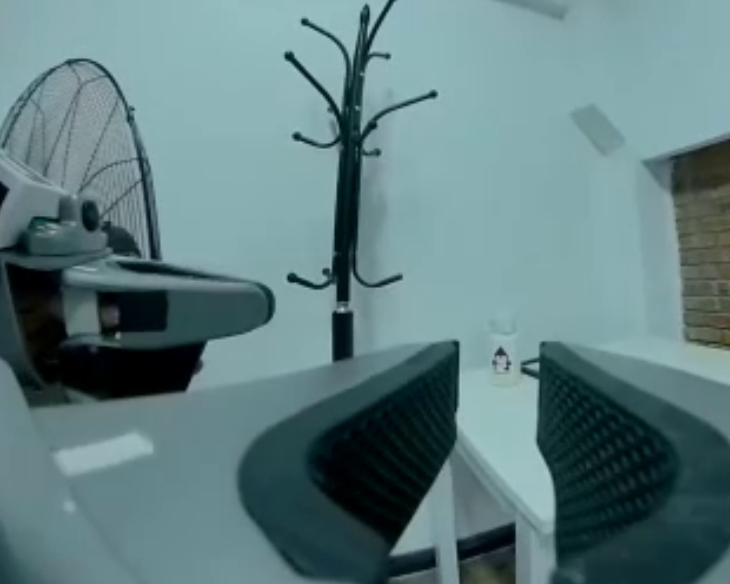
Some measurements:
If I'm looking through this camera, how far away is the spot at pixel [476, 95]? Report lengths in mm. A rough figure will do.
990 mm
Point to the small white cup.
[505, 352]
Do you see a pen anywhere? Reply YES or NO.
NO
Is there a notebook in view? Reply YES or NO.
NO
